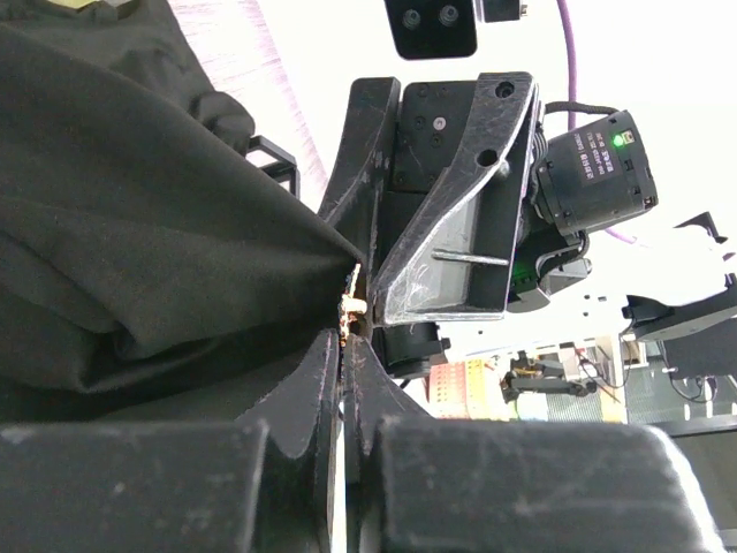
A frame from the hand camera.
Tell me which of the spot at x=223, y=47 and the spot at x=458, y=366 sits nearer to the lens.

spot at x=223, y=47

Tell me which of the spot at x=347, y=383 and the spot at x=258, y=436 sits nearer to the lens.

spot at x=258, y=436

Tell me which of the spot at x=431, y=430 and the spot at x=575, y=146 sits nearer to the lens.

spot at x=431, y=430

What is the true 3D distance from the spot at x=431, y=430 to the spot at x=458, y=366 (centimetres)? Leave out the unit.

105.4

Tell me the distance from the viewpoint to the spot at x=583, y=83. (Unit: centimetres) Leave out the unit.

70.1

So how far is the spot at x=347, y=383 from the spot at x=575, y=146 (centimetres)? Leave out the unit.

22.7

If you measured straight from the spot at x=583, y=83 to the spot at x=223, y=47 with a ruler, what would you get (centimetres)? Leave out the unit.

48.4

